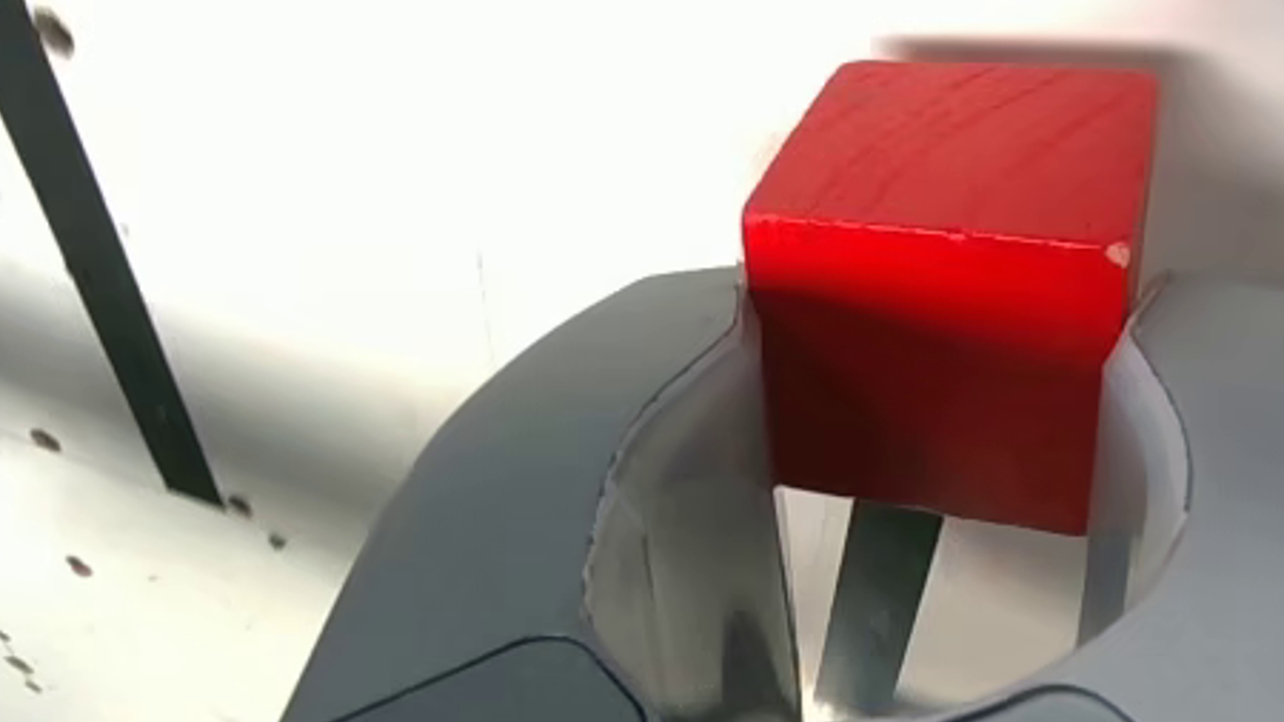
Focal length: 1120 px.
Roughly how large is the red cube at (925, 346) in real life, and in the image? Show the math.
Actual size ≈ 5.2 cm
Opposite edges: (905, 507), (963, 60)
Size in the image = √((963 - 905)² + (507 - 60)²) = 451 px
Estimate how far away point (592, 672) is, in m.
0.073
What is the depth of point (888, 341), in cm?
11.1
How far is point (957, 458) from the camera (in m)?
0.116
